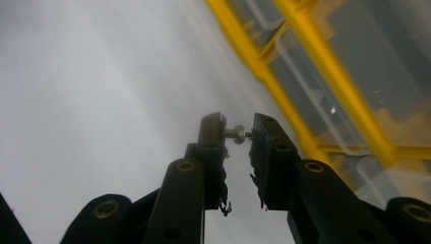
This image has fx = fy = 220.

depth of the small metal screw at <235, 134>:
10.3 centimeters
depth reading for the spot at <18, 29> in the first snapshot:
25.6 centimeters
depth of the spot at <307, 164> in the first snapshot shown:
7.5 centimeters
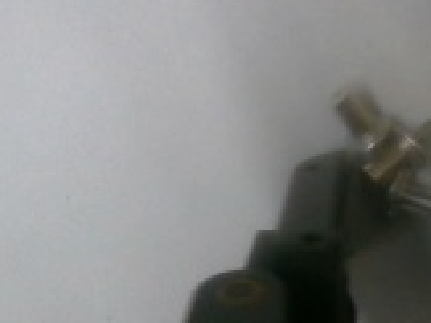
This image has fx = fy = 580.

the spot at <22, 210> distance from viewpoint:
12.4 centimeters
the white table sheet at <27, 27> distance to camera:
11.8 centimeters
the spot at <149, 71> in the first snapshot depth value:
26.5 centimeters
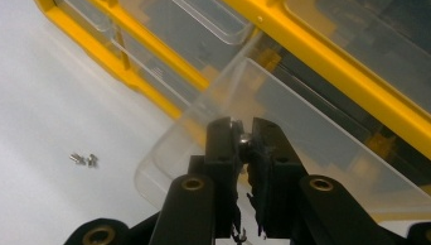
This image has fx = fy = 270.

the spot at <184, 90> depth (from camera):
22.9 centimeters
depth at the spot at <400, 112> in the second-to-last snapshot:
10.4 centimeters
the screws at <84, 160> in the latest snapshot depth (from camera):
29.4 centimeters
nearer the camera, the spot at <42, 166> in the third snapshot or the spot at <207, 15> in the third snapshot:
the spot at <207, 15> in the third snapshot
